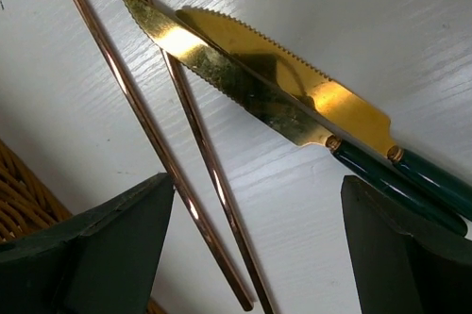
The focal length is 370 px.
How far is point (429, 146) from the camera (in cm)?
17.1
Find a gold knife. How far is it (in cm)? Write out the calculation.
Pixel: (222, 43)
Endpoints: (308, 142), (344, 87)
Size in the image = √((344 − 308)² + (142 − 87)²) = 66 px
Physical size ≈ 3.0 cm
Depth = focal length × physical size / size in the image = 370 × 3.0 / 66 = 16.8 cm
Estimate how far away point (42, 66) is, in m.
0.179
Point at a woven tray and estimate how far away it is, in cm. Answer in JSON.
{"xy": [7, 204], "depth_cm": 19.5}
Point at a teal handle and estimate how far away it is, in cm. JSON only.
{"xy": [467, 201], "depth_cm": 17.2}
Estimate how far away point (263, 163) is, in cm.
18.9
